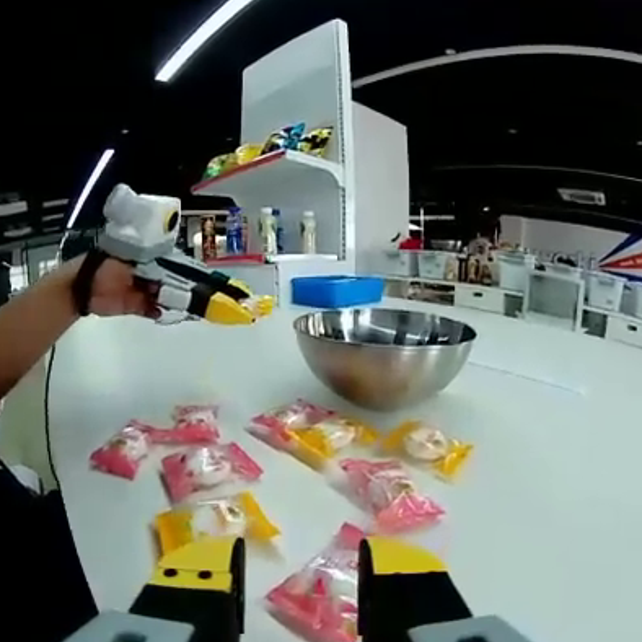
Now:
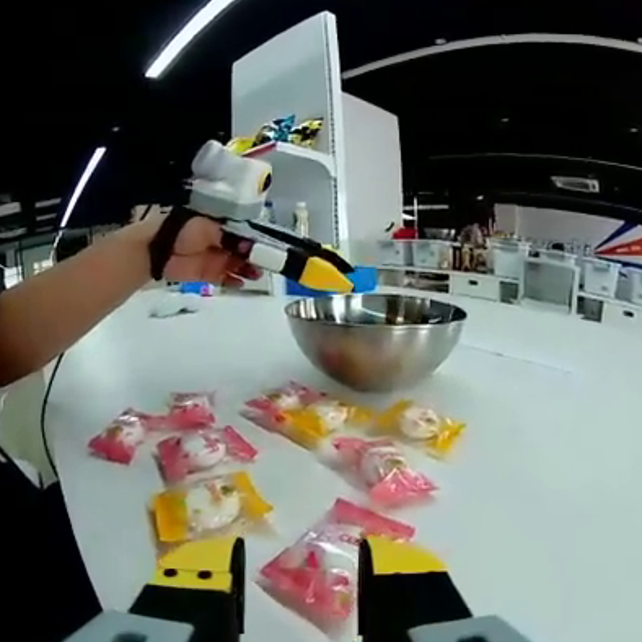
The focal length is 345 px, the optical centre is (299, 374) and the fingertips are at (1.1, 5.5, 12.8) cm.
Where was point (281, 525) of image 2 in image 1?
[287, 550]
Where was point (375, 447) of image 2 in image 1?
[382, 470]
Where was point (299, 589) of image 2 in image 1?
[305, 615]
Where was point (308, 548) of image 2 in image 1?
[316, 574]
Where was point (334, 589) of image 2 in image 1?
[342, 615]
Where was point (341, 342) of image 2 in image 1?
[349, 360]
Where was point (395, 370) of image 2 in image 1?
[402, 390]
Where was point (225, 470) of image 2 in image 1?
[231, 489]
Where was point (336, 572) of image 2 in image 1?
[344, 599]
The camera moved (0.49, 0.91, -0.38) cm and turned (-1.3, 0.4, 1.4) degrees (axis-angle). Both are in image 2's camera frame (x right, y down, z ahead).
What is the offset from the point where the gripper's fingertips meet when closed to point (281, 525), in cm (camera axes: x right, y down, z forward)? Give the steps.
Same point in image 1: (287, 550)
Lens distortion: too large to triangulate
Depth ~ 19.5 cm
Right of the camera ~ -1.1 cm
Down from the camera ~ 9.2 cm
From the fingertips = (right, down, depth) - fingertips = (-1.1, 9.2, 19.5) - (1.1, 5.5, 12.8) = (-2.2, 3.7, 6.7) cm
Would the fingertips close on that exact spot? no
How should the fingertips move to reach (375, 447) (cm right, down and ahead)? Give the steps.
Same point in image 1: (382, 470)
Lens distortion: too large to triangulate
Depth ~ 24.5 cm
Right of the camera ~ 5.5 cm
Down from the camera ~ 5.4 cm
From the fingertips = (right, down, depth) - fingertips = (5.5, 5.4, 24.5) - (1.1, 5.5, 12.8) = (4.4, -0.1, 11.7) cm
Would the fingertips close on that exact spot? no
